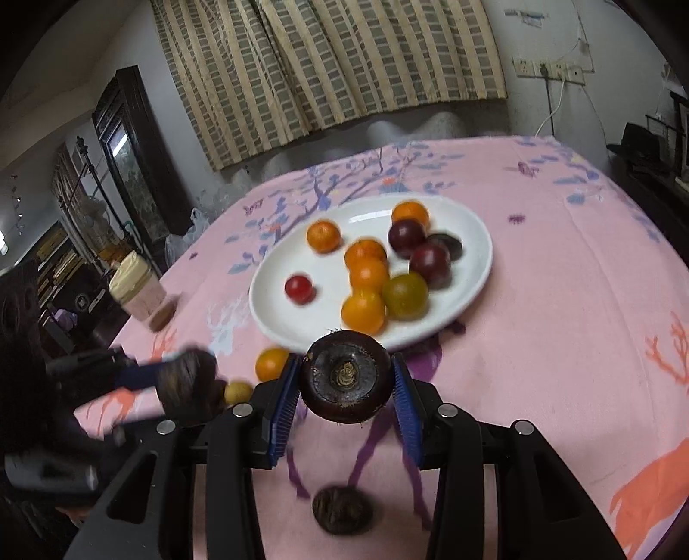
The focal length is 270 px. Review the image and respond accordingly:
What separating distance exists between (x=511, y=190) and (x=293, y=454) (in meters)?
0.427

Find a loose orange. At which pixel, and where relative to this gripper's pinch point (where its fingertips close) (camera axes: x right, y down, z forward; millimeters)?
(271, 363), offset (-61, 19, 70)

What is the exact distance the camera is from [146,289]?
330mm

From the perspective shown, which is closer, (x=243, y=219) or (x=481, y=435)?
(x=481, y=435)

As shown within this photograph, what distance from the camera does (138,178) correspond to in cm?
118.3

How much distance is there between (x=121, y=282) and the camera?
296 mm

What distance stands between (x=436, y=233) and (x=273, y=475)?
10.20 inches

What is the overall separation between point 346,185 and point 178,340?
1.366 ft

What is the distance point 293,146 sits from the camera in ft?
3.597

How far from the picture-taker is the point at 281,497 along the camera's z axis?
140 mm

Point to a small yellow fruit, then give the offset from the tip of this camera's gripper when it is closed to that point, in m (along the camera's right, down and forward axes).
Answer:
(238,391), offset (-0.092, 0.046, 0.071)

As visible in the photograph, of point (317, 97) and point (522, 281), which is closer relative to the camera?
point (522, 281)

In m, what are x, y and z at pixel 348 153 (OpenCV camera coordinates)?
(0.010, -0.621, 1.062)

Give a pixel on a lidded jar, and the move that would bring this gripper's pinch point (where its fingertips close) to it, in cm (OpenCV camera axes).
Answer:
(138, 288), offset (-32.1, -4.4, 18.7)

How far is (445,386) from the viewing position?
169 mm

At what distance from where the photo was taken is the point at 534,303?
0.604 ft

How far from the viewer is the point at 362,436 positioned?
0.164m

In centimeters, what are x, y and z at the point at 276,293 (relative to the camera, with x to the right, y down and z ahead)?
(-7.9, 0.0, 29.4)

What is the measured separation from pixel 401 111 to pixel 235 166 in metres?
0.916

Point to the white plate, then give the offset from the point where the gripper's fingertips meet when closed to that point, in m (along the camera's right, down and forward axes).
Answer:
[473,258], offset (0.121, -0.070, 0.103)

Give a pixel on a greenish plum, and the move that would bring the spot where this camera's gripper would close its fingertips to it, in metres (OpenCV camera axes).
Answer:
(406, 295), offset (0.045, -0.035, 0.070)

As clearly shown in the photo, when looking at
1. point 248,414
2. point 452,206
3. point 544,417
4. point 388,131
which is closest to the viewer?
point 248,414

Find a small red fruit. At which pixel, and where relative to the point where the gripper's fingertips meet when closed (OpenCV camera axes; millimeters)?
(299, 288), offset (-48, -41, 133)
